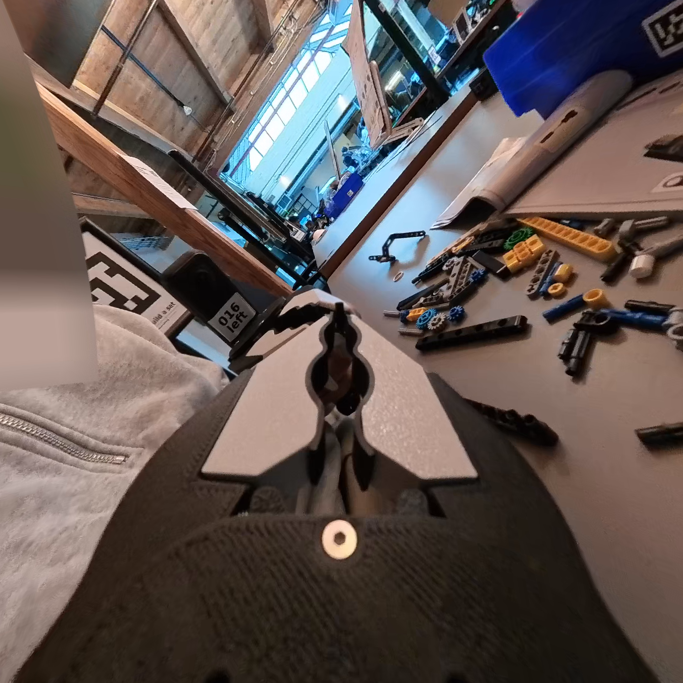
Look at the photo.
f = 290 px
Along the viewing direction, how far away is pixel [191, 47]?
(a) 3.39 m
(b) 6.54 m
(a) 3.39 m
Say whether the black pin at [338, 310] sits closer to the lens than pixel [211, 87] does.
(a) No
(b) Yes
(b) Yes
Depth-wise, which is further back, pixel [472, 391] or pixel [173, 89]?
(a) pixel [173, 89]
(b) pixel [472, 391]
(a) pixel [173, 89]
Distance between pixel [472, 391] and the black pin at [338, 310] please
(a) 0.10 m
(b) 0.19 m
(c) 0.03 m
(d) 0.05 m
(a) 0.10 m
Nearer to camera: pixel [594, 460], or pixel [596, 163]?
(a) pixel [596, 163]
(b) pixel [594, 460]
(b) pixel [594, 460]
